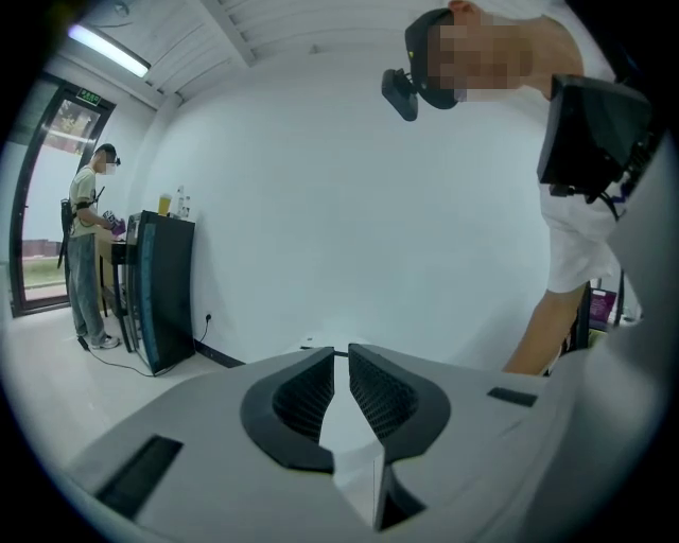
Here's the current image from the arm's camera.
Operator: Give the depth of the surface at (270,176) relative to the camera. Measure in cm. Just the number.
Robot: 84.0
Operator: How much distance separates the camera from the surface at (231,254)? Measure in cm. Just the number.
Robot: 89.3
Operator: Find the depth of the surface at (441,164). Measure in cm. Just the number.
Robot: 69.9
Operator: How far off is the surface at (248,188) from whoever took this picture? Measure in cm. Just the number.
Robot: 86.0
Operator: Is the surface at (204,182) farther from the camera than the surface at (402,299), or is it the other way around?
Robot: surface at (204,182)
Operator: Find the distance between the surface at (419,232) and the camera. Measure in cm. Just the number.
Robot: 74.1
